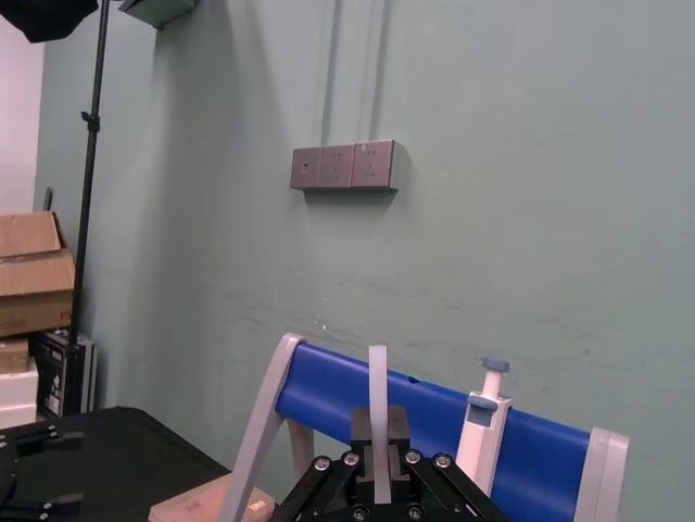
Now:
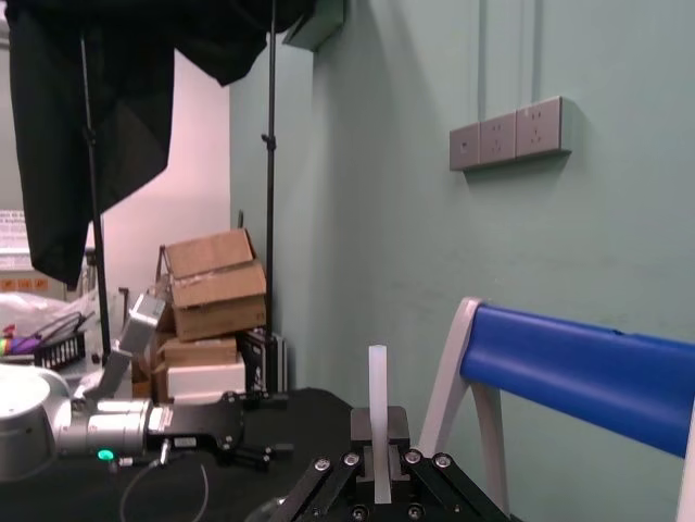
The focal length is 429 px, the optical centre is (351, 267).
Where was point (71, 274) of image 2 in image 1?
out of view
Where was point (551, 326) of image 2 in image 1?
[360, 370]
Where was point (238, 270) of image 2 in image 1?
[39, 260]
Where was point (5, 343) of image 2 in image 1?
out of view
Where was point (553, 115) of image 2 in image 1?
[385, 155]
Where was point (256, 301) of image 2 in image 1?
[61, 298]
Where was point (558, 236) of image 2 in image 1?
[381, 265]
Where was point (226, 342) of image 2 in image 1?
[14, 345]
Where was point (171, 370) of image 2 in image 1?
out of view
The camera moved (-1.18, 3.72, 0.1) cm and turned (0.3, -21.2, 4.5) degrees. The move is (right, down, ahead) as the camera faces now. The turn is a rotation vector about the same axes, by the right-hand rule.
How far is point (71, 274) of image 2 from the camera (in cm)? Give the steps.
Match in image 1: out of view, so can't triangulate
Depth ≈ 116.5 cm
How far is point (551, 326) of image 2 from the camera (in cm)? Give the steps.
Match in image 1: (360, 370)
Lens distortion: small
Without the rotation = (360, 370) rotated by (-0.3, 21.2, -4.5) degrees = (537, 374)
Shift in y = 374 − 326 = 48 px
Pixels from centre = 374 − 267 = 107 px
Depth = (focal length × move down − pixels from centre × move ahead) / shift = (429 × 3.72 − 107 × 0.1) / 48 = (1595.88 − 10.7) / 48 = 1585.18 / 48 = 33.0 cm
